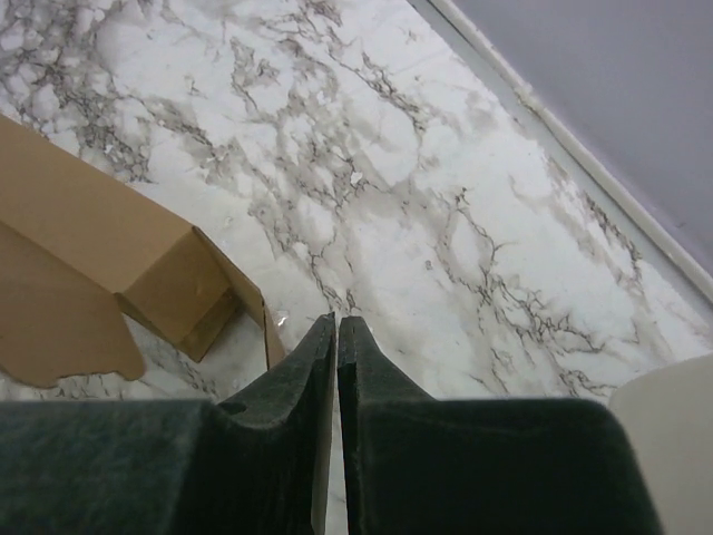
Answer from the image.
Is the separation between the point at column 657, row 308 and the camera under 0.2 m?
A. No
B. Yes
A
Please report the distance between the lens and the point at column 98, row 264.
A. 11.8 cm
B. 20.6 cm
B
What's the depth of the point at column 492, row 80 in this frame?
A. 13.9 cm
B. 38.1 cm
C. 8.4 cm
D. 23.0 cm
B
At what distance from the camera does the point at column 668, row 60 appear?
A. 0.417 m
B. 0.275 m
B
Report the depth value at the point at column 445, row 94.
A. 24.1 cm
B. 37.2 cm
B
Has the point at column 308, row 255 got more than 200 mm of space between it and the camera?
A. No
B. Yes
B
